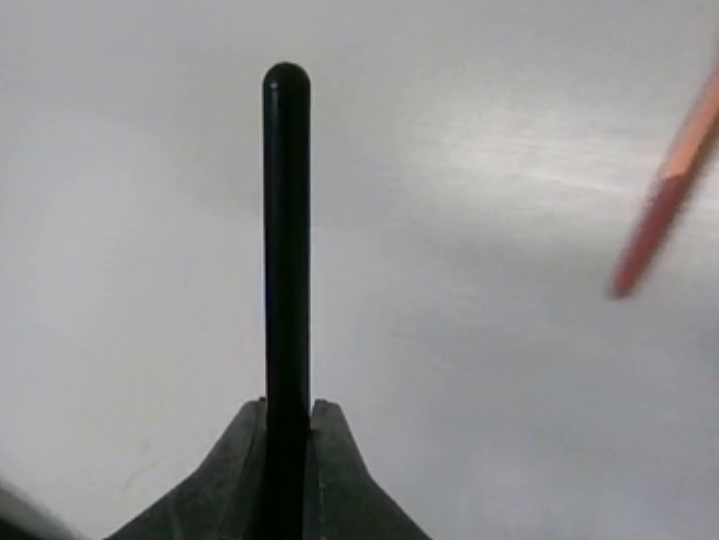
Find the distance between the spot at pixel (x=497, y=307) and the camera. around 34.9 centimetres
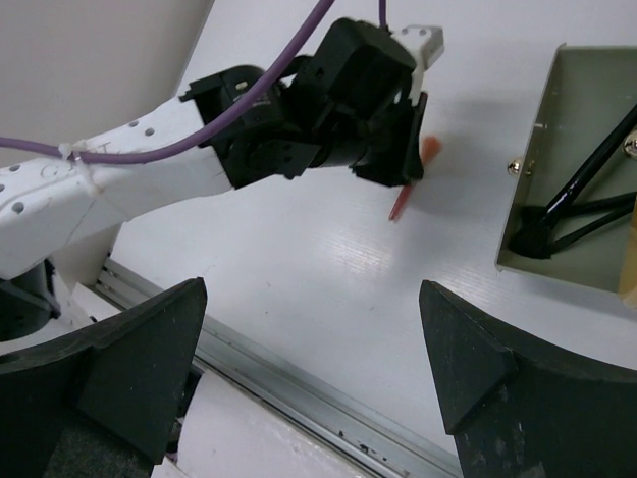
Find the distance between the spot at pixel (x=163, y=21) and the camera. around 80.7 centimetres
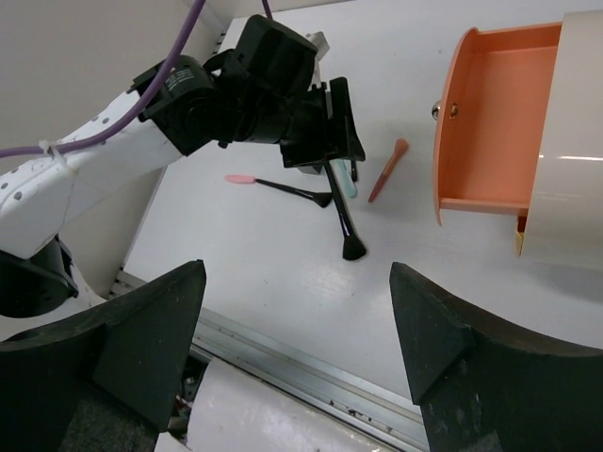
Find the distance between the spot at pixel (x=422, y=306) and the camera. around 10.6 centimetres
